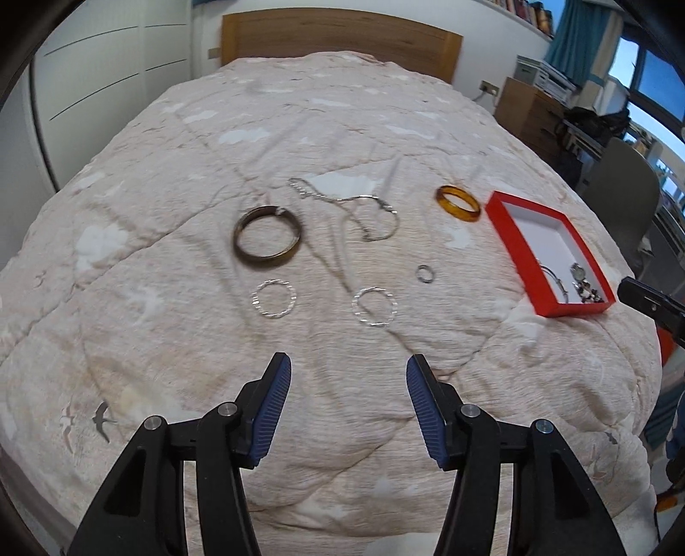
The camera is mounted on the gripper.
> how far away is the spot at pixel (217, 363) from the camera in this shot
18.8 centimetres
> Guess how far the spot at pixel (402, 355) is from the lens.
21.5 centimetres
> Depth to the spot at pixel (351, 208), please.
30.4 centimetres
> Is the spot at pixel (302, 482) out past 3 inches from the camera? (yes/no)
yes
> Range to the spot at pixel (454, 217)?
33.4 centimetres
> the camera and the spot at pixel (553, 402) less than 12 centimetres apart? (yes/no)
no
